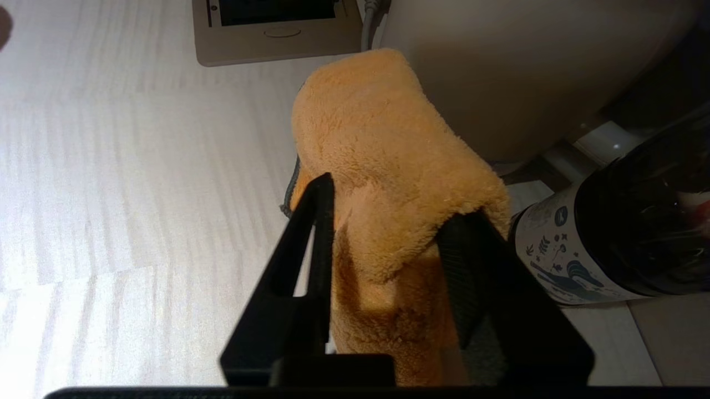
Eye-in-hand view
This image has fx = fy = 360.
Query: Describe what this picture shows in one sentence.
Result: A black two-jaw gripper holds a fuzzy orange cloth above a pale wood-grain surface, with a dark bottle with a printed label on the right and part of a beige device with a dark screen at the top.
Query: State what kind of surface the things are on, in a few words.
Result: A pale wood-grain surface
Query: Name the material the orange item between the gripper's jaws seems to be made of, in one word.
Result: Fabric
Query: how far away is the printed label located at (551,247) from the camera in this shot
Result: about 0.179 metres
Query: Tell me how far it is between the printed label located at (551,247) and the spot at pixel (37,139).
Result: about 0.329 metres
